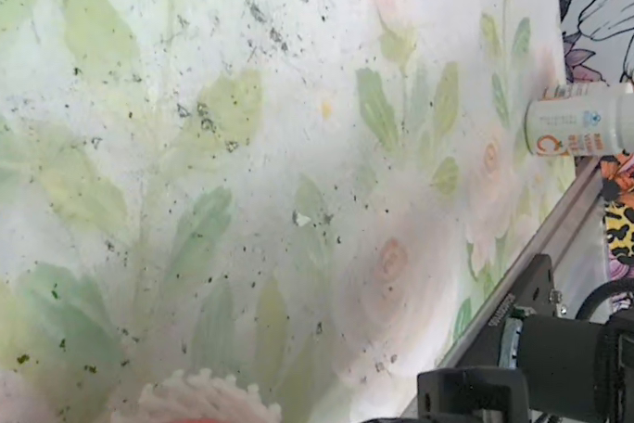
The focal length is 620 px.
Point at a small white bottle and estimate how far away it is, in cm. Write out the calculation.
Location: (588, 121)
Edge pixels: (590, 83), (590, 156)
Span in the image = 156 - 83 = 73 px
True span ≈ 5.3 cm
Depth = focal length × true span / span in the image = 620 × 5.3 / 73 = 45.0 cm
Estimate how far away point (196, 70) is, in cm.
23.2
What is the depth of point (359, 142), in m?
0.314
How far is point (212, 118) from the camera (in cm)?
23.8
